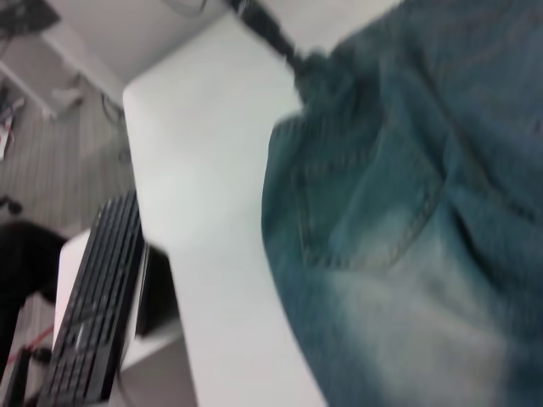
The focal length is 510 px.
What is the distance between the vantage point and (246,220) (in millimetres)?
473

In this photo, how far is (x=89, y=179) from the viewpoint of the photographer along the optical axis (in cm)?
256.5

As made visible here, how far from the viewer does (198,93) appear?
70.2 centimetres

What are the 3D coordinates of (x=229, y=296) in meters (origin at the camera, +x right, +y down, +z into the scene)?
(-0.039, 0.076, 0.424)

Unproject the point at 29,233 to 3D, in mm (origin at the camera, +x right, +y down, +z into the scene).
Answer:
(-604, 70, 1266)

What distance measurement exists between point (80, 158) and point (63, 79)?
1027 mm

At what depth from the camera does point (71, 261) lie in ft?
3.365

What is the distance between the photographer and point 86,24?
2.664ft

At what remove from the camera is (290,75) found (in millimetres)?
604

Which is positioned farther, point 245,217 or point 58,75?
point 58,75

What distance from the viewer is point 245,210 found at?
19.01 inches

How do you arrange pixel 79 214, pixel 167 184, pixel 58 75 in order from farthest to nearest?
1. pixel 58 75
2. pixel 79 214
3. pixel 167 184

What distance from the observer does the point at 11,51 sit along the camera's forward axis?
3215mm

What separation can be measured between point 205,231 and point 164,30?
0.488m

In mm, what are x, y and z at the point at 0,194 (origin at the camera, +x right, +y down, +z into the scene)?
(-1576, -59, 2958)

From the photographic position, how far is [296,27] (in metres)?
0.678

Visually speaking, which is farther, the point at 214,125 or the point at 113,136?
the point at 113,136

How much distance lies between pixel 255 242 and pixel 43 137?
3.253 meters

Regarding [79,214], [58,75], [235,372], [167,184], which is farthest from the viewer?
[58,75]

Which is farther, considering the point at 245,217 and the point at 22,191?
the point at 22,191

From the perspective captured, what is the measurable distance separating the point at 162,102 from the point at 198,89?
6.8 cm

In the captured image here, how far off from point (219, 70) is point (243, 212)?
0.305 meters

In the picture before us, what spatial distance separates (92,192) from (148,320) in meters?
1.836
